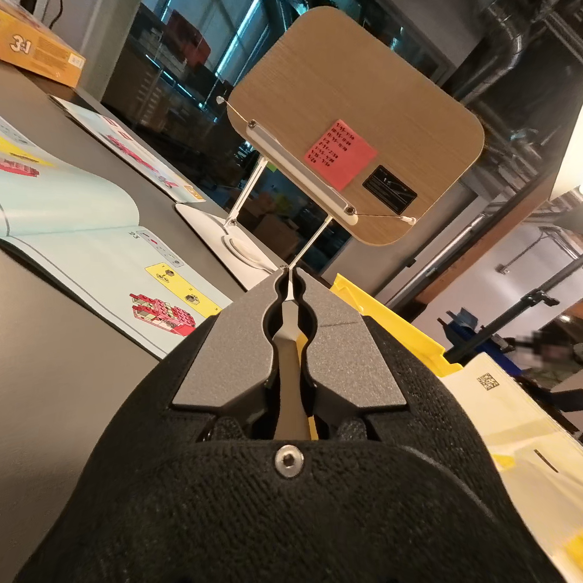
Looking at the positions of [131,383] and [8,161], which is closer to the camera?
[131,383]

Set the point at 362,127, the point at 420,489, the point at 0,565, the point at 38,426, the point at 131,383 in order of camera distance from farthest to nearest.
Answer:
the point at 362,127, the point at 131,383, the point at 38,426, the point at 0,565, the point at 420,489

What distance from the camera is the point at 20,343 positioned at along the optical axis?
4.78 inches

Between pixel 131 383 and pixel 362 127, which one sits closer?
pixel 131 383

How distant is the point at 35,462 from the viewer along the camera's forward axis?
0.315 ft

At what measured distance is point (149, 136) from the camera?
3.265 metres

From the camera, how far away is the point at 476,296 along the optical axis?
14.351 ft

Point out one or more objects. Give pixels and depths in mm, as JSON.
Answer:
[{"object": "yellow bin", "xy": [394, 318], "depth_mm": 321}]

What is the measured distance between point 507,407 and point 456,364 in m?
0.146

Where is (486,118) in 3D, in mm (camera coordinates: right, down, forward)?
(2103, -1864, 2641)

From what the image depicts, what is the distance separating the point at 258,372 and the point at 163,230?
0.290 m

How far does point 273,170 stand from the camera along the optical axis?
14.168 ft

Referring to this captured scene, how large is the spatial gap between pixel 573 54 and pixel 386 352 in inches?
144.17

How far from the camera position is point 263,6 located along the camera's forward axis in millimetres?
4418

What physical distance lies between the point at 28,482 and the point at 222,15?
5915 mm

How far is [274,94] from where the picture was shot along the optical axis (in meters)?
0.369

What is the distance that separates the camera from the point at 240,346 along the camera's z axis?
83mm

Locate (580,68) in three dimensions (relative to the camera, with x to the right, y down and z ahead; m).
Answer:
(2.467, -1.905, 2.086)
